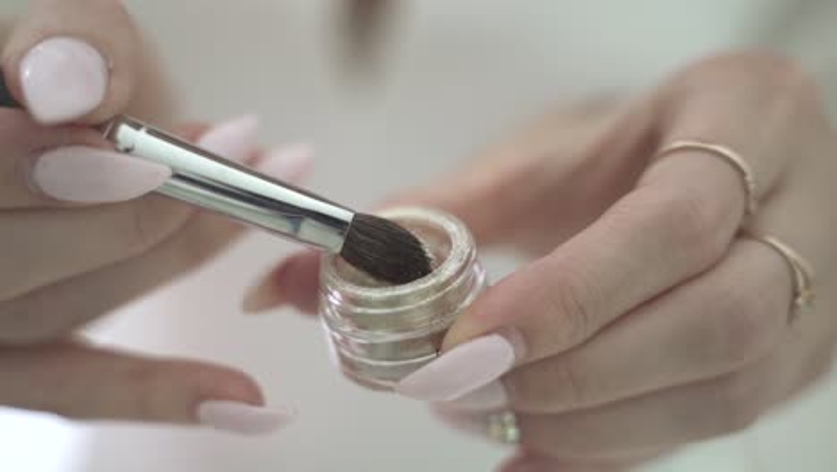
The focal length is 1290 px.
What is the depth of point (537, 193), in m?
0.314
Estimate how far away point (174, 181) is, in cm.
21.9
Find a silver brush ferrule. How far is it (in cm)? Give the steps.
Pixel: (233, 188)
Edge pixels: (104, 129), (344, 236)
Apparent size = sqrt((344 - 104)^2 + (236 - 129)^2) = 263 px
True size ≈ 4.4 cm
Depth = focal length * true size / apparent size = 1290 * 4.4 / 263 = 21.6 cm
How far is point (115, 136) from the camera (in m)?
0.218
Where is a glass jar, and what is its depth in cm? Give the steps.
Pixel: (401, 310)
Edge pixels: (338, 365), (467, 229)
Apparent size = sqrt((467 - 338)^2 + (365 - 229)^2) = 187 px
True size ≈ 3.2 cm
Depth = focal length * true size / apparent size = 1290 * 3.2 / 187 = 22.1 cm
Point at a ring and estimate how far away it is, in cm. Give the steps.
Pixel: (727, 158)
Edge pixels: (680, 140), (757, 190)
Apparent size = sqrt((757 - 680)^2 + (190 - 140)^2) = 92 px
True size ≈ 1.8 cm
Depth = focal length * true size / apparent size = 1290 * 1.8 / 92 = 25.2 cm
